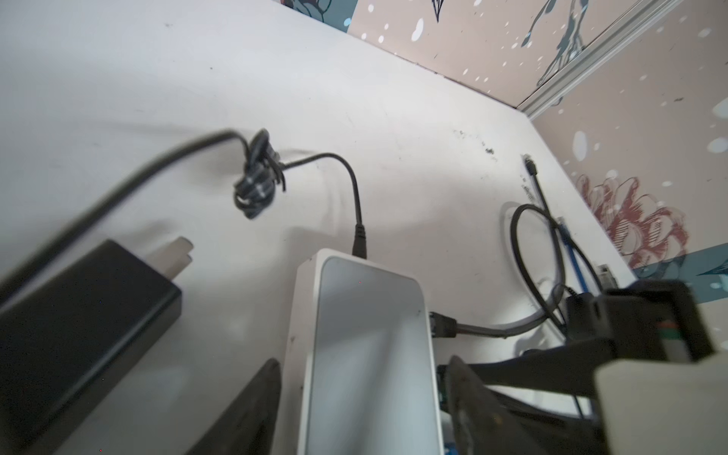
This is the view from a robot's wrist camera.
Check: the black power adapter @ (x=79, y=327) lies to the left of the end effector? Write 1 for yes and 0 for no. 1
